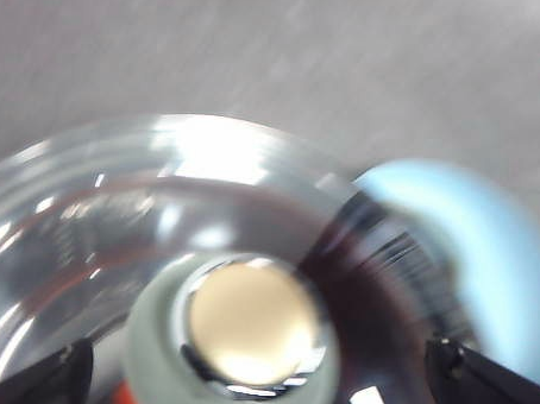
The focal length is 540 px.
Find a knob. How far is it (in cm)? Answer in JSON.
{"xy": [234, 355], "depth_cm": 15.2}
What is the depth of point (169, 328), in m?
0.168
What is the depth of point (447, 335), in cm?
24.1
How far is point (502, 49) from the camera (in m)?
0.591
